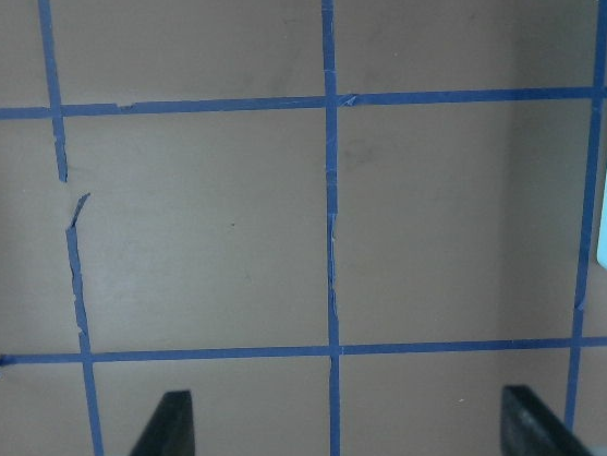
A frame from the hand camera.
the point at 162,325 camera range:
50.4 centimeters
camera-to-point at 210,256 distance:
48.7 centimeters
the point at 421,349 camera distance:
50.9 centimeters
